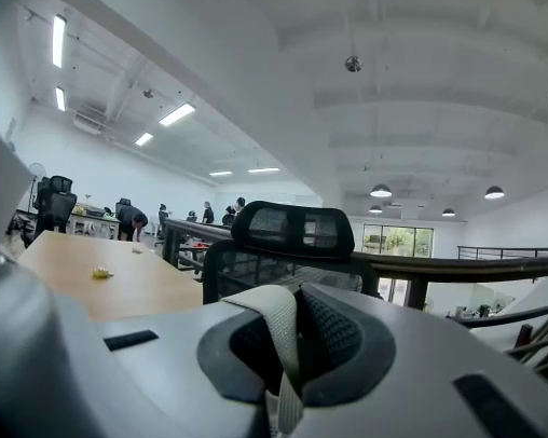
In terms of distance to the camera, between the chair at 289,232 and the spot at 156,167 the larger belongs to the spot at 156,167.
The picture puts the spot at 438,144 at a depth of 8.1 ft.
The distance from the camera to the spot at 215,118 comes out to 12.1 ft.
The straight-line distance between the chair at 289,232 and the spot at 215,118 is 14.5 ft.
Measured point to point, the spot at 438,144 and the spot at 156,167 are 28.3 ft apart.
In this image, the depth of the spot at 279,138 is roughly 7.6 ft.
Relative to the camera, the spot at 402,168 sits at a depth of 12.2 ft.
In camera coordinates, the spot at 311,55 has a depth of 5.8 ft.
